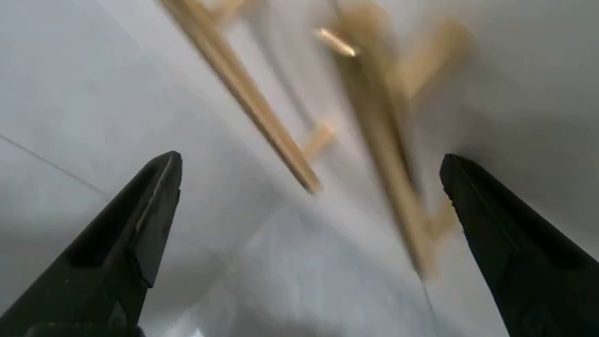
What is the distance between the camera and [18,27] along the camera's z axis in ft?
1.297

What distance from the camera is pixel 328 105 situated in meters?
0.188

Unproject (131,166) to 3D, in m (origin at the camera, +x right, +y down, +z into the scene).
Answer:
(-0.282, -0.003, 0.571)

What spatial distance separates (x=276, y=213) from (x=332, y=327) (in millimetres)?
295

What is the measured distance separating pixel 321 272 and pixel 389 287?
14.6 cm

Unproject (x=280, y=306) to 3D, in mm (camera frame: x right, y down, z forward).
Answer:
(-41, 303, 756)

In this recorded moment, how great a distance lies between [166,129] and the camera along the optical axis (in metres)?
0.581

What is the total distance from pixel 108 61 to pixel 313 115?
402mm

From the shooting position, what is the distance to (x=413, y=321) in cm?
64.1

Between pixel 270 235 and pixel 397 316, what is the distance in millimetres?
339

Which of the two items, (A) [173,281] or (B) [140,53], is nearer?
(B) [140,53]

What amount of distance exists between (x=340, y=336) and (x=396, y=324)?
112 millimetres

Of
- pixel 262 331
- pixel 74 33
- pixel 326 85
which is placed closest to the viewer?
pixel 326 85

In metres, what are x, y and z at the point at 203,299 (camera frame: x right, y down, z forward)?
(-0.238, 0.325, 0.849)

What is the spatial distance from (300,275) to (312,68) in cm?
66.6

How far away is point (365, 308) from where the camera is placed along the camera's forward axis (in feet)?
2.243

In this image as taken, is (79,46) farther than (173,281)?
No

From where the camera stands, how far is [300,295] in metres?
0.749

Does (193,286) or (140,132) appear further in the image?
(193,286)

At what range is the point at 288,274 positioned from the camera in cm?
78.2

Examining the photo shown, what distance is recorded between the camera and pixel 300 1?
132 millimetres

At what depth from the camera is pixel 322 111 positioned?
0.199 meters

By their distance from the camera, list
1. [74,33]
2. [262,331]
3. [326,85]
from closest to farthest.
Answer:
[326,85], [74,33], [262,331]
